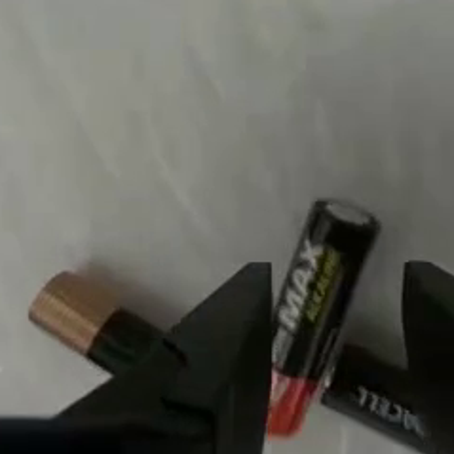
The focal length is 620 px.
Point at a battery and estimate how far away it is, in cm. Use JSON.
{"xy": [340, 228], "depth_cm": 11.2}
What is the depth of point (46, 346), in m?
0.145
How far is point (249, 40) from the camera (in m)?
0.119
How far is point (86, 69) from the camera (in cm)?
12.9
